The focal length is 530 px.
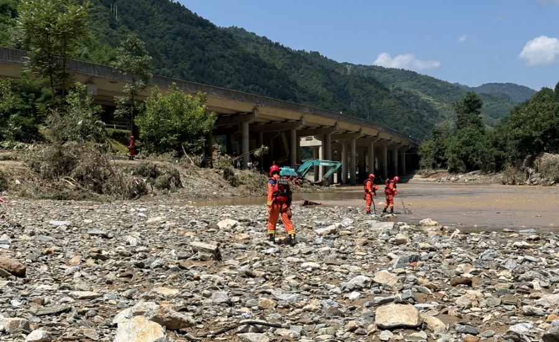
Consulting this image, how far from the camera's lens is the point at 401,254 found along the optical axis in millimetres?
9180

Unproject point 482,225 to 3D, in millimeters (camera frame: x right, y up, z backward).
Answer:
(5786, -1546, -15125)

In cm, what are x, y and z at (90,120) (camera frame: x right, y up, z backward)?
(-916, 245, -2575)

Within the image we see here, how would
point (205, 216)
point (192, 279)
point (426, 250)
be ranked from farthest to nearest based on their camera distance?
point (205, 216) → point (426, 250) → point (192, 279)

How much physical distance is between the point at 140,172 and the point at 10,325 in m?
20.9

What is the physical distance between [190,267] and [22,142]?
23.6 m

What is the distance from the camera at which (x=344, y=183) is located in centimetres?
7088

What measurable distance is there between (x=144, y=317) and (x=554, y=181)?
52.2 m

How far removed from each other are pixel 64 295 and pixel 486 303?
492 cm

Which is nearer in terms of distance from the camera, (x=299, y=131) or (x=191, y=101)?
(x=191, y=101)

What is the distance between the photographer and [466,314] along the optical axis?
5.92 metres

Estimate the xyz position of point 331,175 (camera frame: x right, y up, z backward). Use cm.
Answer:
(638, -57, -6538)

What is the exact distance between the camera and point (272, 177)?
1091 centimetres

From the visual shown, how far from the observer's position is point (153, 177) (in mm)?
25906

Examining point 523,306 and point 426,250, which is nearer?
point 523,306

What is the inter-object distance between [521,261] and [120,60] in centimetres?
3322

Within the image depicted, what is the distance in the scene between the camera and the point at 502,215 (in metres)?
18.5

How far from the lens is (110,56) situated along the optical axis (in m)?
55.4

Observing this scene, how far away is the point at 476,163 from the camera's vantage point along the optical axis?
7256 cm

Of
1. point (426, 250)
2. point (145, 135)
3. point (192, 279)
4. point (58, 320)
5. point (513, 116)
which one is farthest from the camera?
point (513, 116)

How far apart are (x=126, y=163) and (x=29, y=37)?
28.0 feet

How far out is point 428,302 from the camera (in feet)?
21.0

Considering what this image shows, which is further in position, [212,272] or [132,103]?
[132,103]
